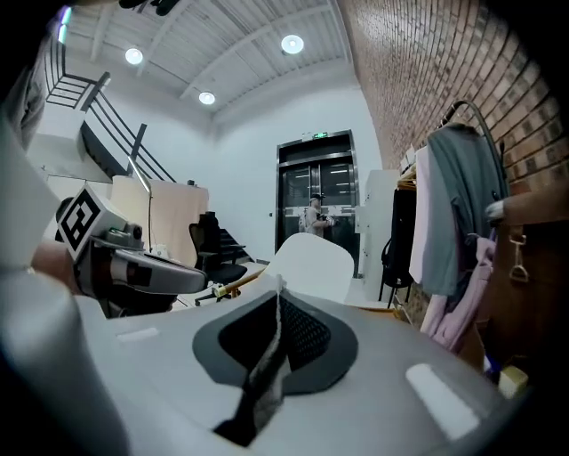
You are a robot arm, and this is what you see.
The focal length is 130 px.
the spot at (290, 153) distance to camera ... 3.29 meters
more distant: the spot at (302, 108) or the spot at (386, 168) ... The spot at (302, 108)
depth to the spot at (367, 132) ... 2.34 meters
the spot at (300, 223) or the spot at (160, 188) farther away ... The spot at (300, 223)
